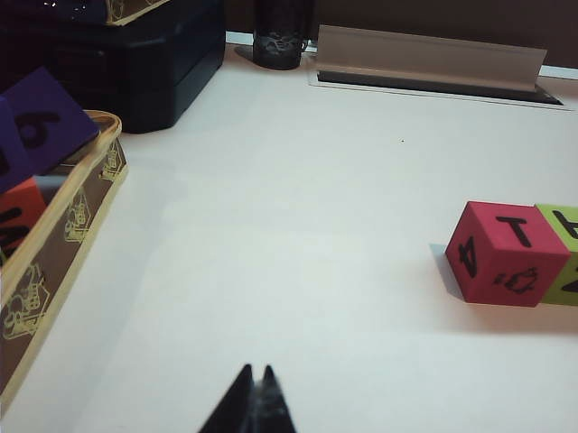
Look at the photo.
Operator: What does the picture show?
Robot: A white table with colourful marked blocks, some at the right and some in a wood-rimmed box at the left.
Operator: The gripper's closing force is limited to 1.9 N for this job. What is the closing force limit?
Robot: 1.9 N
Operator: Judge whether the yellow-rimmed box at [77, 212] lies more than 5.2 inches away from the camera. True or false?
Robot: true
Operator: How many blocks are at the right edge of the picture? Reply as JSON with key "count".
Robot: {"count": 2}
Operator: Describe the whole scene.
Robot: A white tabletop has a pinkish-red block and a green block side by side at the right, both with black markings. At the left is a brown box with a light wooden rim holding purple and orange blocks, with a black case behind it. A dark cup-like object and a grey panel are at the back, and a dark gripper tip shows at the bottom.
Operator: How far is point [319, 214] from where the picture was taken in inches? Roughly is fine. Just the number.
Robot: 14
